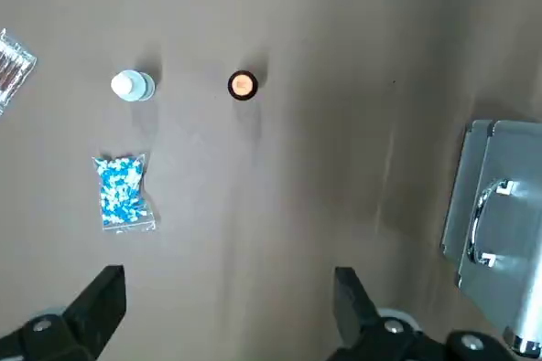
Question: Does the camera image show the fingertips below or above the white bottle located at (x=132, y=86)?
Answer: Below

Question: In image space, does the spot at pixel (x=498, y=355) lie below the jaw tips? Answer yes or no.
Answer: Yes

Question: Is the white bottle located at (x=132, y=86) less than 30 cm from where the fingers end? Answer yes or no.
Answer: No

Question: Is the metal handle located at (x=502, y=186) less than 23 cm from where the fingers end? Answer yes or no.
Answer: No

